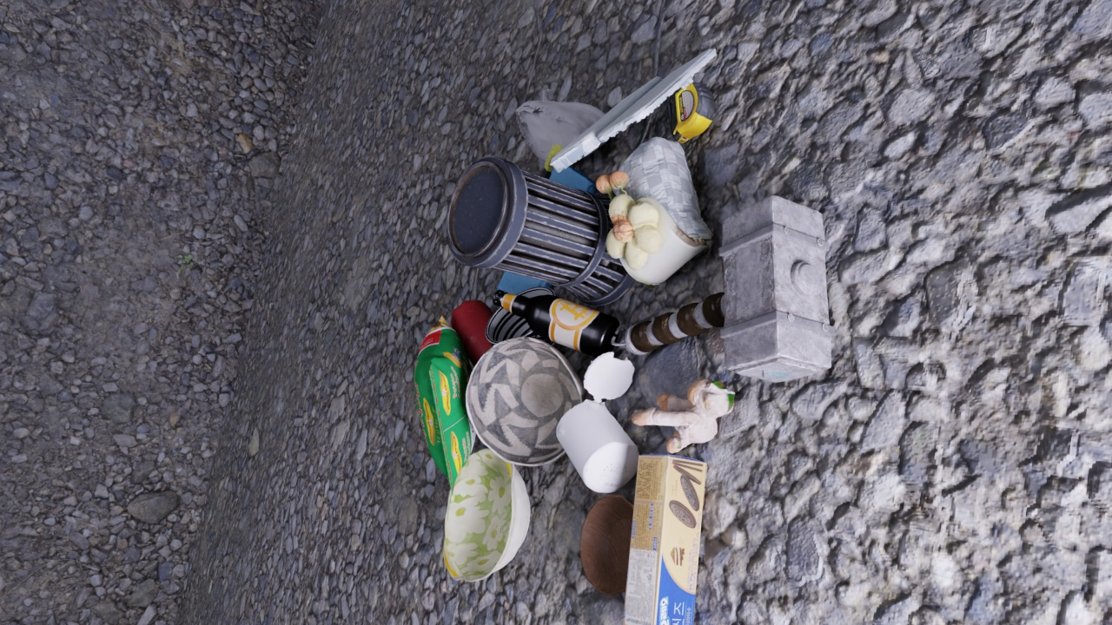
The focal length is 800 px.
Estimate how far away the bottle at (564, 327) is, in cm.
108.4
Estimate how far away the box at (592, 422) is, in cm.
98.7
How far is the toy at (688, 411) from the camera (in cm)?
88.0
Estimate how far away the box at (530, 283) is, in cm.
124.0
